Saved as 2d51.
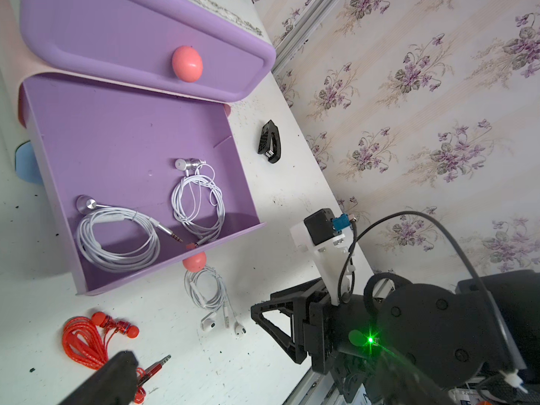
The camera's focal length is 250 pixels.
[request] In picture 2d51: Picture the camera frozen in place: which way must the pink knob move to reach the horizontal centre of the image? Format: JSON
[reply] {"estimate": "right"}
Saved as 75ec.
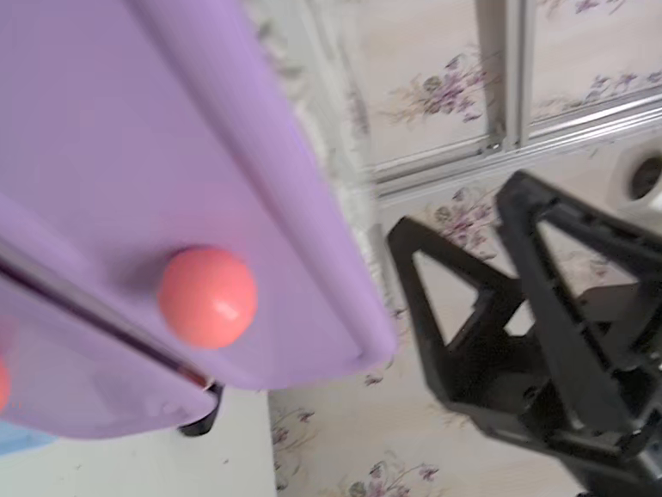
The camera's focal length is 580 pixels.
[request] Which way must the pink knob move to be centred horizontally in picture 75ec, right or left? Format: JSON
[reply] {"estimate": "right"}
